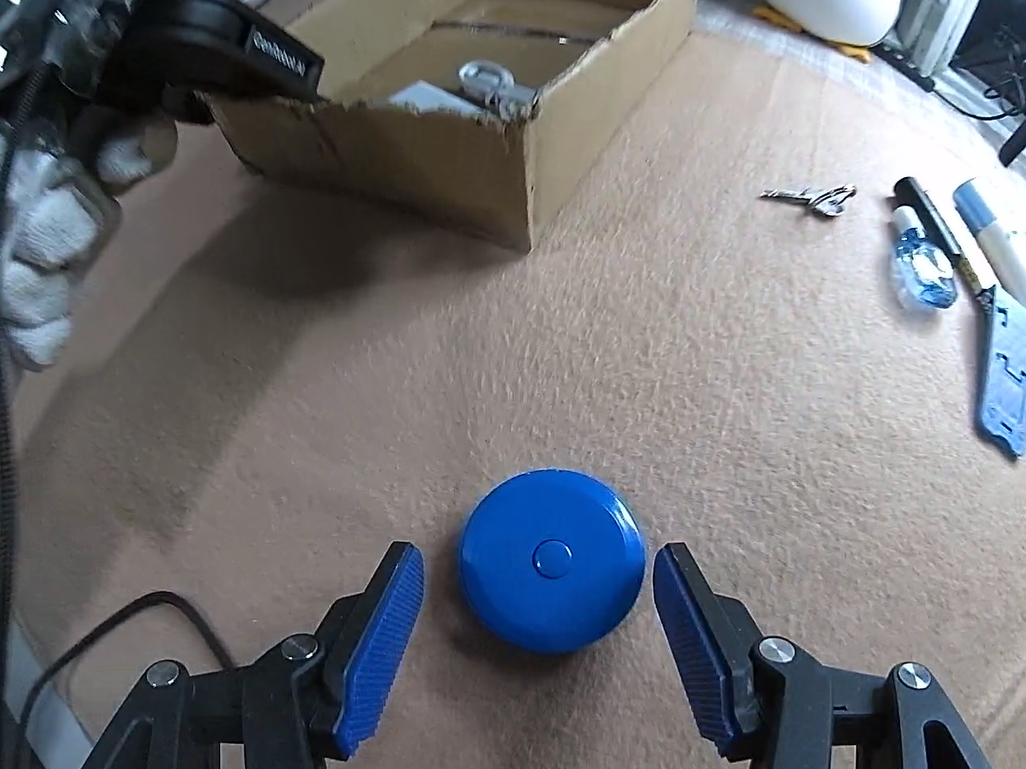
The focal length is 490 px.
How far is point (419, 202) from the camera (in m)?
0.173
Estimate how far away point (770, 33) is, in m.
0.262
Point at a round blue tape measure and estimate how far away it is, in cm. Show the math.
Pixel: (549, 549)
Edge pixels: (472, 607), (630, 513)
Apparent size = √((630 - 472)² + (607 - 513)²) = 184 px
True size ≈ 4.5 cm
Depth = focal length · true size / apparent size = 490 · 4.5 / 184 = 12.0 cm
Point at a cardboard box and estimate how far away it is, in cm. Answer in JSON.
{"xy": [607, 5], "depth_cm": 25.2}
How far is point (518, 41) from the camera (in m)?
0.231
